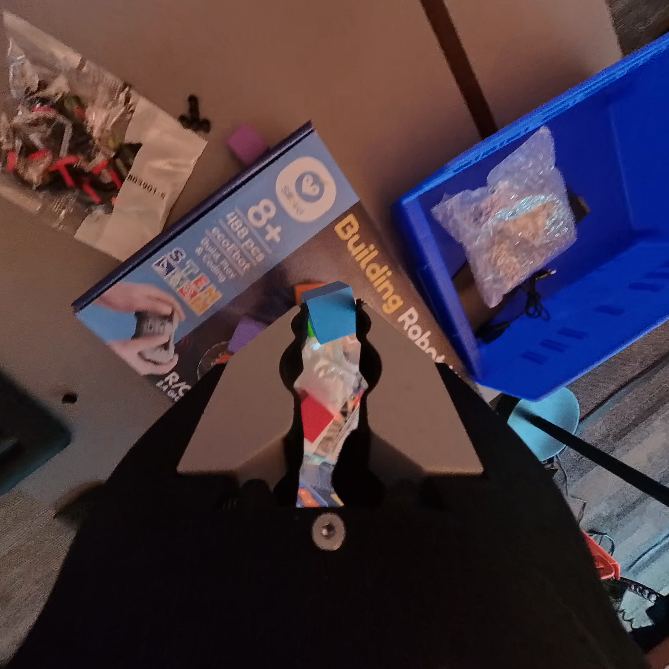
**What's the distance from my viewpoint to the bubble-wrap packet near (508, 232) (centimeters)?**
It's about 27.1 centimeters away.

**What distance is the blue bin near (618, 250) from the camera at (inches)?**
Somewhere near 14.0 inches.

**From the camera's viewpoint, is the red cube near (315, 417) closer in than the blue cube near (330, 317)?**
No.

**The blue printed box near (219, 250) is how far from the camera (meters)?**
Close to 0.216 meters.

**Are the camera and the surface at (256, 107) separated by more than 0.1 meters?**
Yes.

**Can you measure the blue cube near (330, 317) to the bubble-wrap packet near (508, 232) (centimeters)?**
I'd say 22.2 centimeters.

